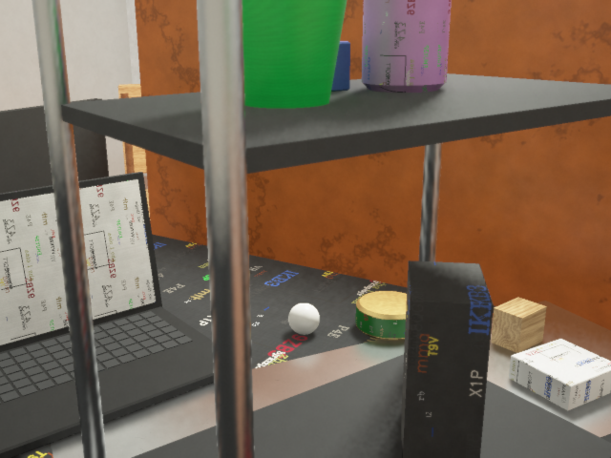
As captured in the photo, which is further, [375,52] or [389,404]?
[389,404]

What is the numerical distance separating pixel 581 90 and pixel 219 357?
0.369m

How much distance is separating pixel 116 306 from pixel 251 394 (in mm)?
585

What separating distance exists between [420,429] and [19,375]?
44.2cm

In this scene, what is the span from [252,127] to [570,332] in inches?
25.69

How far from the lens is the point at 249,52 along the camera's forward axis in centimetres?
43.4

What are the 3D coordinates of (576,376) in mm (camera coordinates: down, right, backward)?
(151, 277, -711)

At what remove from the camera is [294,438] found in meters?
0.628

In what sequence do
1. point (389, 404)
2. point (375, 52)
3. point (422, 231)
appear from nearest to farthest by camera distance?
1. point (375, 52)
2. point (389, 404)
3. point (422, 231)

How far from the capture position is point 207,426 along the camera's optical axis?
0.666 meters

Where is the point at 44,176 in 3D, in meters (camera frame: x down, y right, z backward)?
(-0.094, -0.464, -1.175)

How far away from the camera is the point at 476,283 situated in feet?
1.877

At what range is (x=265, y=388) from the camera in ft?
2.412

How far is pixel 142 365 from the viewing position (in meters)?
0.756

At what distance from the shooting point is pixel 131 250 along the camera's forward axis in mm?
881

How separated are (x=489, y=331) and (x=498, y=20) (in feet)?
1.976

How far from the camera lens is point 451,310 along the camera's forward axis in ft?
1.763

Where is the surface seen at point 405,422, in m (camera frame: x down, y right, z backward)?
(0.162, 0.083, -0.572)

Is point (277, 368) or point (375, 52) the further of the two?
point (277, 368)

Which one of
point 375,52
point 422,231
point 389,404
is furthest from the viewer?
point 422,231

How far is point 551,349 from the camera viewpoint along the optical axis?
0.767 m

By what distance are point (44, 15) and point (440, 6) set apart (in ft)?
0.940
